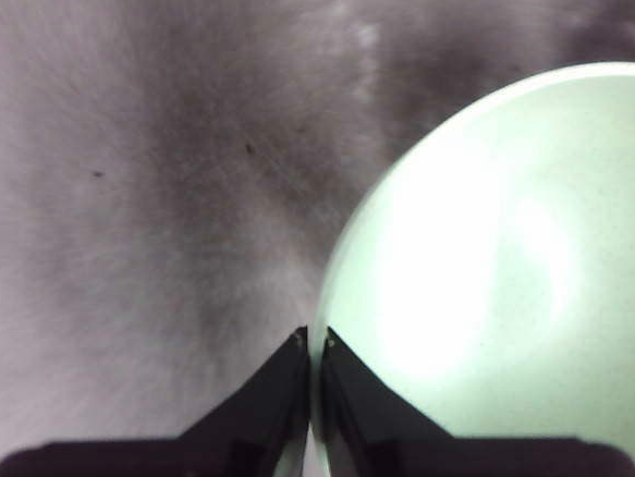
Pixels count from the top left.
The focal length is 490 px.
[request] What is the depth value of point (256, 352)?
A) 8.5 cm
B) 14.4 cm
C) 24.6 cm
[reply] C
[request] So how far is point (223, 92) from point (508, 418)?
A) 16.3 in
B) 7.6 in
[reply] B
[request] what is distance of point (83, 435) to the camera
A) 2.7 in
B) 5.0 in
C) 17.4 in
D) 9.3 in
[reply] D
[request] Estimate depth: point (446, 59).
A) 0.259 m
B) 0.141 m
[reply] A
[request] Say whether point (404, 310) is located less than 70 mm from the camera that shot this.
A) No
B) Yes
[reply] A
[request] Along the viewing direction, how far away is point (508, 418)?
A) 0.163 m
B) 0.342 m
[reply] A
